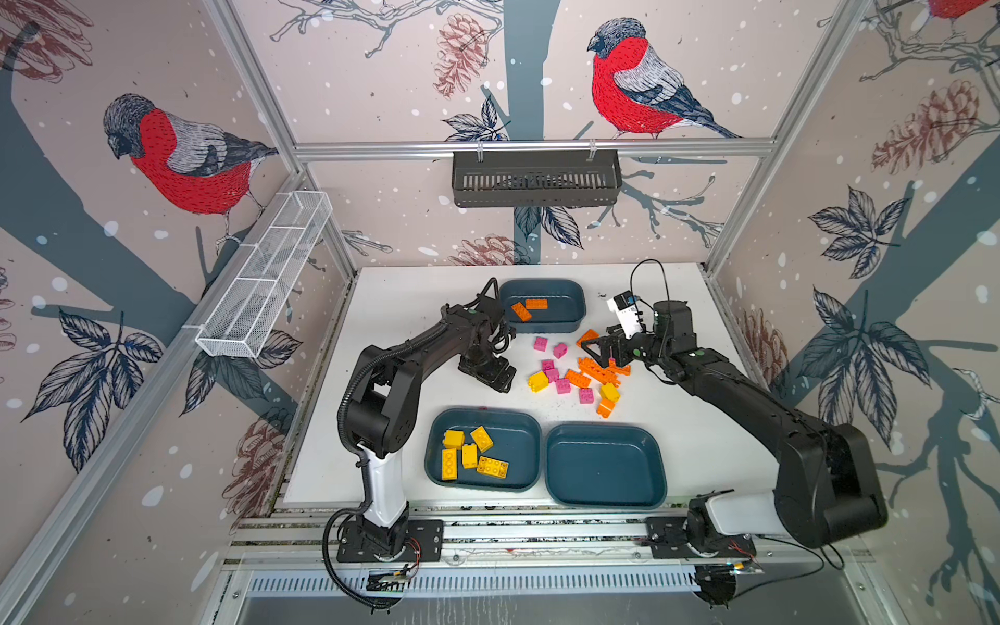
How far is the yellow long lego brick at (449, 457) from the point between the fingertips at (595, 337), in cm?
42.7
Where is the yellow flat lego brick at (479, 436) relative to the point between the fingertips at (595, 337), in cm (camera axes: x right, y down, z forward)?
-26.6, 22.9, 0.5
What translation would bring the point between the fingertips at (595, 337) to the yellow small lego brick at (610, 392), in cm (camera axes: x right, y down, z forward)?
5.4, 14.4, 7.2
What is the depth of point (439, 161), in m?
1.029
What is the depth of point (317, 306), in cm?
117.3
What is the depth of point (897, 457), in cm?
65.5
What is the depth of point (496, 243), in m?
1.231
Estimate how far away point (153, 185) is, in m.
0.616
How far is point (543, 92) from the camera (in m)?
0.899
